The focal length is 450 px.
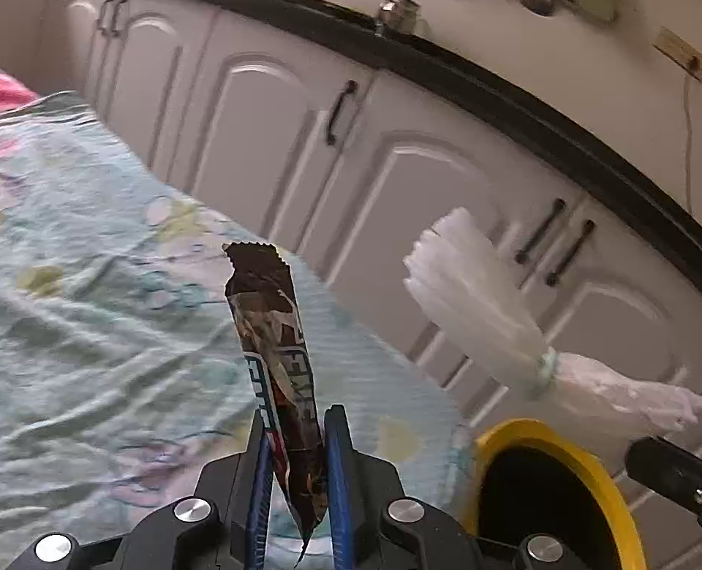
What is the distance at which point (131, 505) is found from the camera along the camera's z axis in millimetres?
158

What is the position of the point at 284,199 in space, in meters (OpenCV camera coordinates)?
(-0.132, -0.172, 0.889)

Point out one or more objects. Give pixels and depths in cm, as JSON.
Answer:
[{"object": "brown wrapper", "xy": [276, 358], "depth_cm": 10.4}]

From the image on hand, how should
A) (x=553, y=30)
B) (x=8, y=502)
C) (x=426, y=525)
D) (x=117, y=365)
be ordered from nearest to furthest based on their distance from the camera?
(x=426, y=525), (x=8, y=502), (x=117, y=365), (x=553, y=30)

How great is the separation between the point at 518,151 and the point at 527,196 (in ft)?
0.236

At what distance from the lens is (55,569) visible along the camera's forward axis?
0.165 feet

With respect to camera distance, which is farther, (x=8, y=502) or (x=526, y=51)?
(x=526, y=51)

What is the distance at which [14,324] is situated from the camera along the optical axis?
0.193 m

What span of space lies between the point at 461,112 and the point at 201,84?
569 mm

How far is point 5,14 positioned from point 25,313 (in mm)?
1453

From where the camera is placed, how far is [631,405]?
14.9 cm

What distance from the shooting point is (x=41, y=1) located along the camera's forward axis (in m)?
1.001

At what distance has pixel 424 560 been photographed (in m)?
0.063

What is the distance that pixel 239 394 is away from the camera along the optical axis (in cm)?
23.7

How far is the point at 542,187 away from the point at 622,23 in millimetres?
731

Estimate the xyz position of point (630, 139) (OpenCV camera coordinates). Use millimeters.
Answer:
(752, -395, 986)

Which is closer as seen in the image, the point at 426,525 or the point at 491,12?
the point at 426,525

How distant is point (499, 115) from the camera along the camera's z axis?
0.634 meters
